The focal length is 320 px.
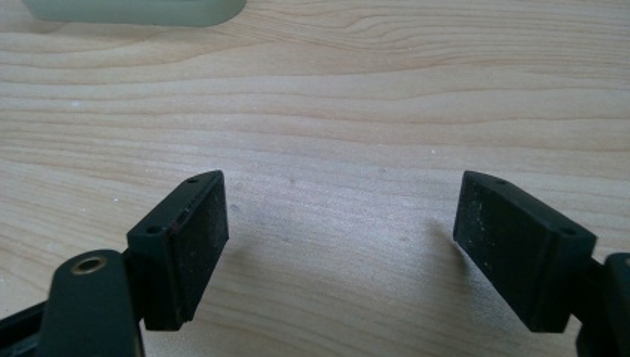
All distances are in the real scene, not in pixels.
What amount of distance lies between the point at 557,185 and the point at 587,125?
0.033m

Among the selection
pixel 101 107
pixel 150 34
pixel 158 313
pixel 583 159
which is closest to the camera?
pixel 158 313

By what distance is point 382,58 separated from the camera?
147mm

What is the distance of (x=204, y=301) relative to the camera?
0.101 metres

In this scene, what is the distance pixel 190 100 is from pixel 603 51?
0.606 ft

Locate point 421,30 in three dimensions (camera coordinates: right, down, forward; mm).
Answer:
(52, -71, 155)

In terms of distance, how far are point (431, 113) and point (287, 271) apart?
8.4cm

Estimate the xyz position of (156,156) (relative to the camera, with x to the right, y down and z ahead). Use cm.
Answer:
(-6.2, -0.8, 12.7)

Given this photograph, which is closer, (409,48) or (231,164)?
(231,164)

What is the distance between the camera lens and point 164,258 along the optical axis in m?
0.062

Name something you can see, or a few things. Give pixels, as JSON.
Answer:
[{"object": "dish", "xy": [134, 12]}]

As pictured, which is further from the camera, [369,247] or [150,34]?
[150,34]

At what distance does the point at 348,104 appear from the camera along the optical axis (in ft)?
0.443

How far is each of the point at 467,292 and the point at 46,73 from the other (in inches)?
7.90

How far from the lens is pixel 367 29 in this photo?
15.7cm

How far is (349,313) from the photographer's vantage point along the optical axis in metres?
0.098

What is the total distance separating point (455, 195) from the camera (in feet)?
0.374

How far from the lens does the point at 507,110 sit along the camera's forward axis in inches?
5.13
